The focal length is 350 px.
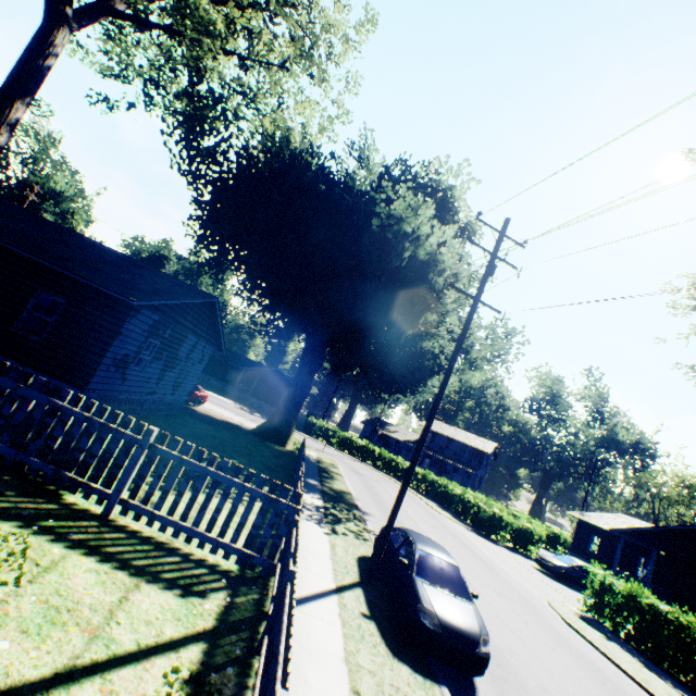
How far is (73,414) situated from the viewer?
24.4ft

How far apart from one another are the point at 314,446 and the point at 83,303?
27311 millimetres

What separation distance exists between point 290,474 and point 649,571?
2529 cm

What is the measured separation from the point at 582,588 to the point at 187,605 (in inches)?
1123

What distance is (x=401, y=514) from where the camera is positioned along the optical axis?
21062 millimetres

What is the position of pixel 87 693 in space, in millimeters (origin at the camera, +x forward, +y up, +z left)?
(3785, -3756, 2833)

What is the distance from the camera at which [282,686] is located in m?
3.48

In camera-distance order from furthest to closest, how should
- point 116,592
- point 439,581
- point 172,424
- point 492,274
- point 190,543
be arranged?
point 172,424 > point 492,274 > point 439,581 > point 190,543 > point 116,592

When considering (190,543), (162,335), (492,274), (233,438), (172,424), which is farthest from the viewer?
(233,438)

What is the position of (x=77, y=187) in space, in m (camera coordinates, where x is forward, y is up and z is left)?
(73.12, 33.71, 56.79)

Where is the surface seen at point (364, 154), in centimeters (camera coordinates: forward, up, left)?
(3061, 1698, -148)

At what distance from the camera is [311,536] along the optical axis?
10859 millimetres

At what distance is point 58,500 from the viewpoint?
700 centimetres

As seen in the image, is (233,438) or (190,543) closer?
(190,543)

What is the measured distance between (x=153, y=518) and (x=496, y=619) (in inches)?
432

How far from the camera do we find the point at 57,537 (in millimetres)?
5941

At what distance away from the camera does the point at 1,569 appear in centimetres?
479

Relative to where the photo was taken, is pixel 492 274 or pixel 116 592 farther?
pixel 492 274

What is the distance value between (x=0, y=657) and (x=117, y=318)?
10.4 m

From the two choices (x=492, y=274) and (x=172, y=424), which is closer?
(x=492, y=274)

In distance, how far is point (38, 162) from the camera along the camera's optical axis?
65.8 meters

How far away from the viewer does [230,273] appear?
73.8m

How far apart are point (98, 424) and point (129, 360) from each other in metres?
6.83
